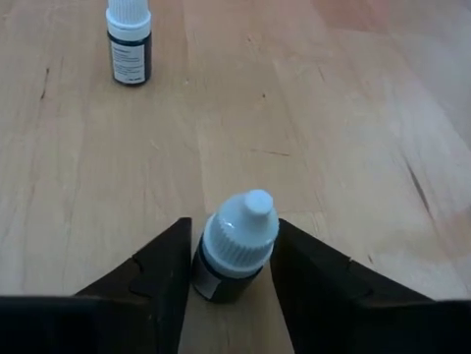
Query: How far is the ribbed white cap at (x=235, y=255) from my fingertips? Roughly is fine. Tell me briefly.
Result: Estimated at 4 cm.
